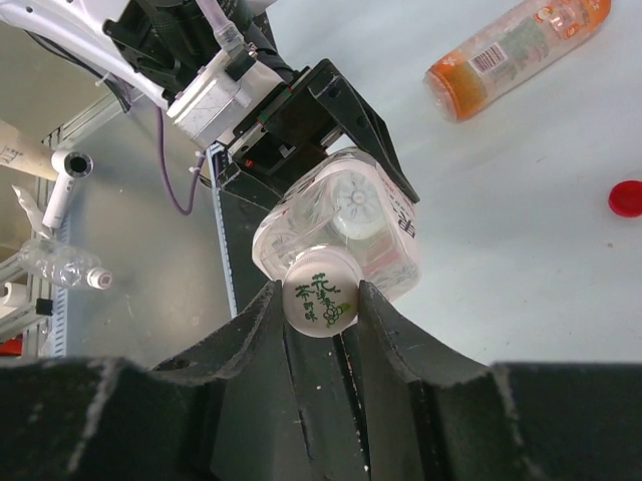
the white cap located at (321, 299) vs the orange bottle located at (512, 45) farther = orange bottle
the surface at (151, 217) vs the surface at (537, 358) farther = surface at (151, 217)
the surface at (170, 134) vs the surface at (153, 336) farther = surface at (170, 134)
